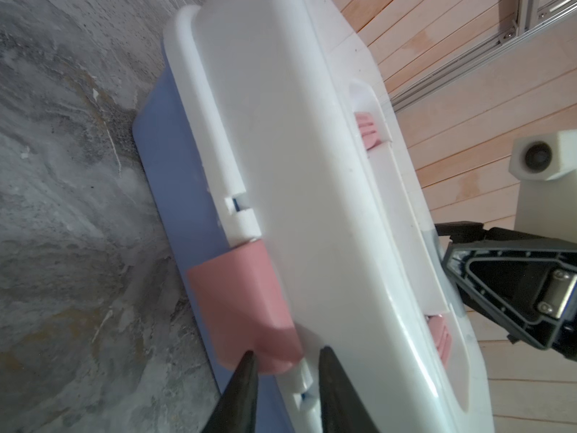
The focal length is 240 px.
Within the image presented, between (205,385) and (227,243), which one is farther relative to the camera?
(205,385)

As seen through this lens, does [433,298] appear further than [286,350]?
Yes

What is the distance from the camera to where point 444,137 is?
700 millimetres

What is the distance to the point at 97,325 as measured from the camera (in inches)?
4.64

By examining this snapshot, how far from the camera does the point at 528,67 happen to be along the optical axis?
1.975 feet

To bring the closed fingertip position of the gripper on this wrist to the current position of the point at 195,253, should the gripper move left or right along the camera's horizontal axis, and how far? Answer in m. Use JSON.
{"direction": "left", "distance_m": 0.052}

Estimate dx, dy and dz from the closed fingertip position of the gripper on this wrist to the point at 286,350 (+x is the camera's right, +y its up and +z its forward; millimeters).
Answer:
(0, 3, 4)

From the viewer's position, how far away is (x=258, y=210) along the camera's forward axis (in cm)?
10.3

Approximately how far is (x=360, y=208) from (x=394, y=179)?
0.06 metres

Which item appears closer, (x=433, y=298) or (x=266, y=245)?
(x=266, y=245)

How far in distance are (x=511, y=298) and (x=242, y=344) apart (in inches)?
7.27

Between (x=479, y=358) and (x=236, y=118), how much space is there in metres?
0.20

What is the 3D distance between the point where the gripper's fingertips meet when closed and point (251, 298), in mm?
27

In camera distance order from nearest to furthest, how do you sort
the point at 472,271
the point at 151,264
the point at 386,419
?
the point at 386,419, the point at 151,264, the point at 472,271

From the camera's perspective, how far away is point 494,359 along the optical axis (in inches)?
22.13

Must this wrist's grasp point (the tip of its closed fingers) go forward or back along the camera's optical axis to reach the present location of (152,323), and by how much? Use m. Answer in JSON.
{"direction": "forward", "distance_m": 0.044}

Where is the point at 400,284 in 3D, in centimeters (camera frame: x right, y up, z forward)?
(3.9, -2.2, 8.4)

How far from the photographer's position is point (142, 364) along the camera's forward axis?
12.7 centimetres

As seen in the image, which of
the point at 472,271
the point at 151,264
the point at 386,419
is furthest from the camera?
the point at 472,271

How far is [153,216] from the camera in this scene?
0.509ft

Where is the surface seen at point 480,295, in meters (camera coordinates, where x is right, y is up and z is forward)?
(0.127, -0.049, 0.159)

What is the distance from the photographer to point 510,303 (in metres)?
0.16

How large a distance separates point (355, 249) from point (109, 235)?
131 millimetres

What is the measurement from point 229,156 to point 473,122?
795mm

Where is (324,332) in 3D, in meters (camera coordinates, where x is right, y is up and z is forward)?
(0.014, -0.042, 0.094)

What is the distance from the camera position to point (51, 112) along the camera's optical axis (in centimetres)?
13.1
